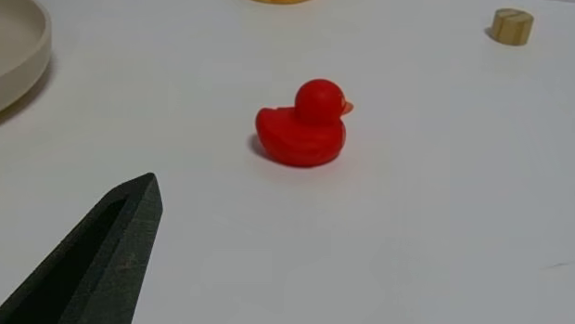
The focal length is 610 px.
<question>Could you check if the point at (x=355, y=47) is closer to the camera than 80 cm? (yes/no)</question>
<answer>Yes.</answer>
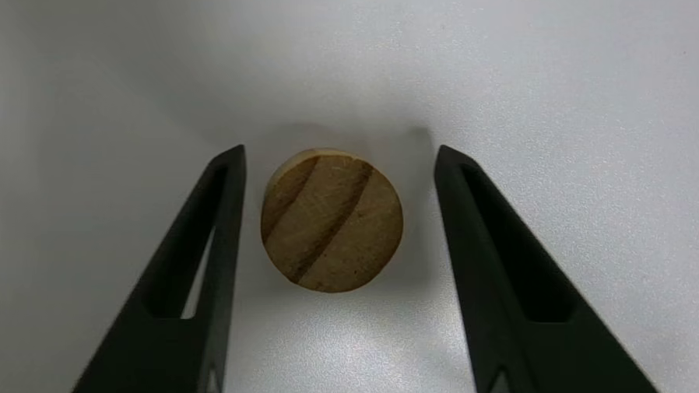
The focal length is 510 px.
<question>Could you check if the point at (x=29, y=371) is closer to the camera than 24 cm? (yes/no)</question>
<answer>Yes.</answer>
